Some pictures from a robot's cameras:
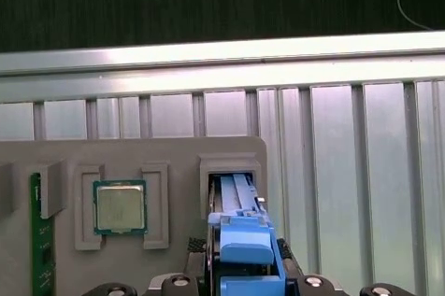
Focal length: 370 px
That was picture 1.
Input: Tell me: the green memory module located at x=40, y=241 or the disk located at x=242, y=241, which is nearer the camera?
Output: the disk
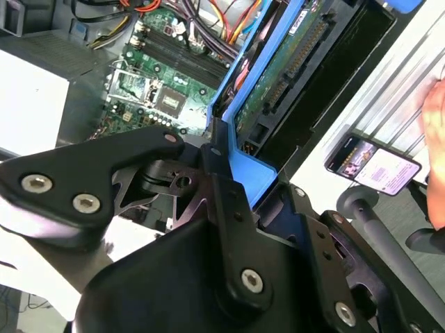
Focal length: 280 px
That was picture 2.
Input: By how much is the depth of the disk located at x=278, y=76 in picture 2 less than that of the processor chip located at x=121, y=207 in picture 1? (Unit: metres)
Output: 0.124 meters
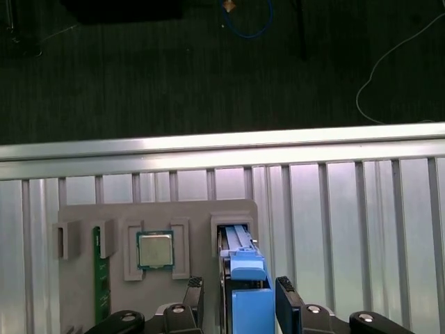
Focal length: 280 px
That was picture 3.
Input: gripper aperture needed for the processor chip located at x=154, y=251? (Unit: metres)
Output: 0.035 meters
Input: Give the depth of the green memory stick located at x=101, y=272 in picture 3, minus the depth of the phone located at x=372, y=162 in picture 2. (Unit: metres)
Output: -0.222 meters
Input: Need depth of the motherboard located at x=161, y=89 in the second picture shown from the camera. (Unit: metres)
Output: 0.422 meters
